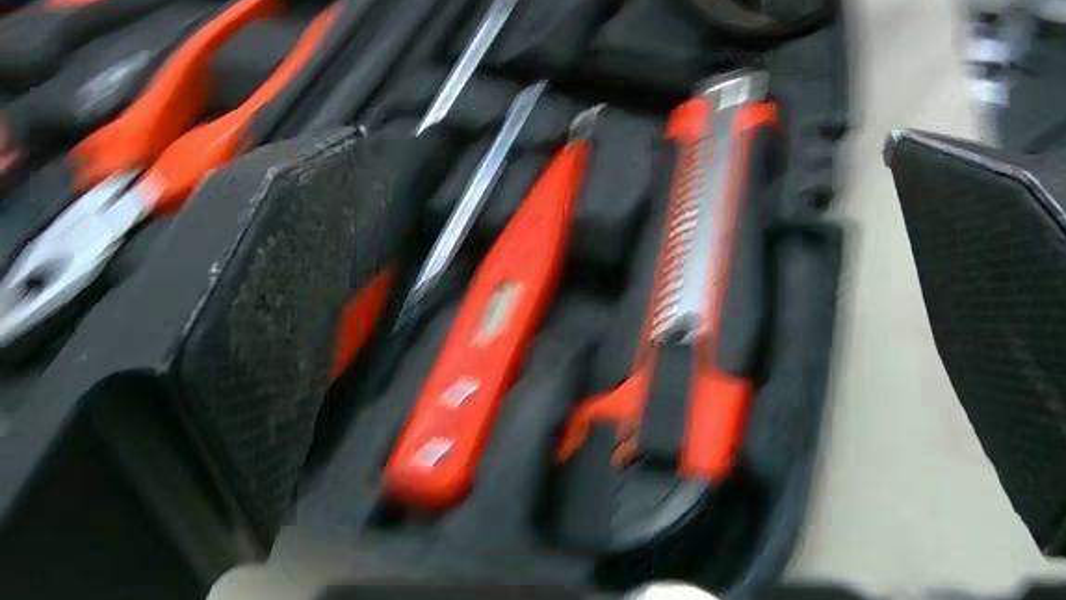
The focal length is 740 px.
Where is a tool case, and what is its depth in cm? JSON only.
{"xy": [188, 422], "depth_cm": 5.7}
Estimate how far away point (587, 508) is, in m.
0.155
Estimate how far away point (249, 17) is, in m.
0.248
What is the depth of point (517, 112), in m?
0.229
